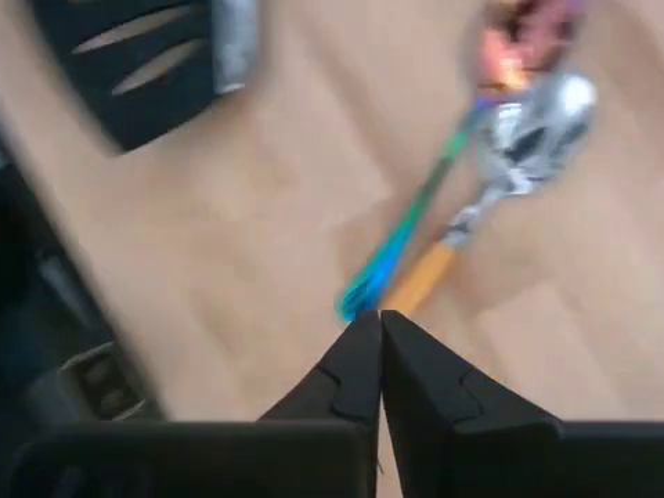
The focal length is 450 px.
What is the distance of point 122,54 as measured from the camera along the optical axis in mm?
234

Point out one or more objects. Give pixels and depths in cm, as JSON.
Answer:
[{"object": "teal handle", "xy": [396, 248], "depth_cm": 24.2}, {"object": "orange handle", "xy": [425, 278], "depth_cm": 23.4}]

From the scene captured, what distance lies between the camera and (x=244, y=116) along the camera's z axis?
256mm

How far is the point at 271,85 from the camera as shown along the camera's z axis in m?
0.251

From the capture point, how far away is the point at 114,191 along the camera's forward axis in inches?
11.09

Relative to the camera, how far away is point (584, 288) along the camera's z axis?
0.732 feet

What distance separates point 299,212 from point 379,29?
105 millimetres

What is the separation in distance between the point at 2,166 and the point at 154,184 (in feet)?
0.379

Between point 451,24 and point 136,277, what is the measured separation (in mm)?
234

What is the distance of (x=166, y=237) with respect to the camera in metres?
0.276

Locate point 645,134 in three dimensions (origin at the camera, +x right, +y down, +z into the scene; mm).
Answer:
(150, -55, 210)

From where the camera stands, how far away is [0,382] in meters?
0.271

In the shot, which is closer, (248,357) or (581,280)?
(581,280)

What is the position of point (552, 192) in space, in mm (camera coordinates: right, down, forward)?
(111, -28, 222)

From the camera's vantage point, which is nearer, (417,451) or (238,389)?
(417,451)

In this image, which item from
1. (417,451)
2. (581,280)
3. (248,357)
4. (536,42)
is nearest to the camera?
(417,451)

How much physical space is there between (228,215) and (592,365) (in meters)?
0.213

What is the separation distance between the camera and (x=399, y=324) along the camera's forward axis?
9.5cm
